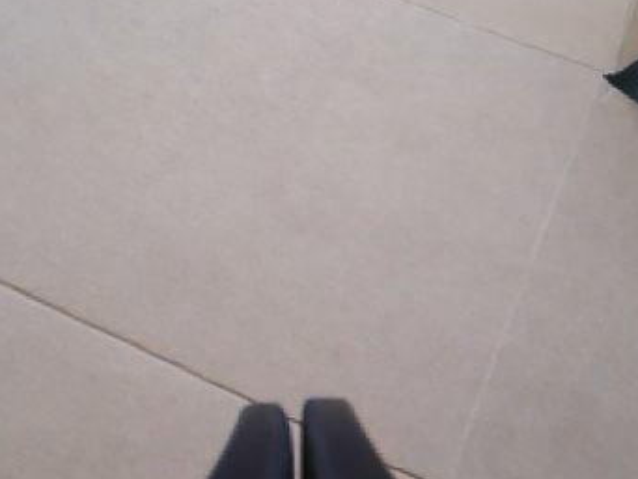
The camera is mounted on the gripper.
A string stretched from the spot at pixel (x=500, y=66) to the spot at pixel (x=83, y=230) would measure 0.165 m.
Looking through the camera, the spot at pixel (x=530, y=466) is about 0.271 m away.
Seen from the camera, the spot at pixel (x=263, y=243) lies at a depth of 0.294 m.
